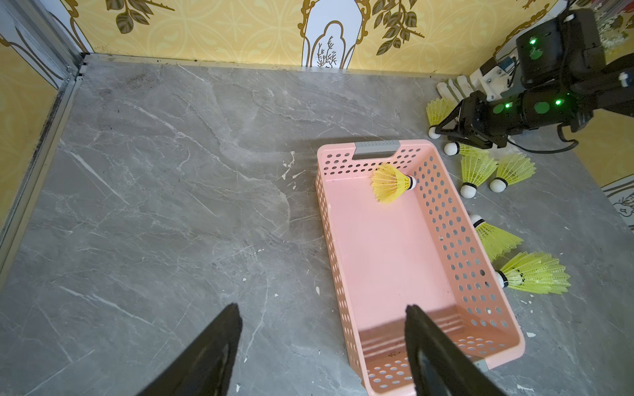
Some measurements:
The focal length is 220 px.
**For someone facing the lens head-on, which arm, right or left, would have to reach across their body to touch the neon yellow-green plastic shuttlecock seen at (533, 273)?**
right

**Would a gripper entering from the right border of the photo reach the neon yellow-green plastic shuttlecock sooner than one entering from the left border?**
yes

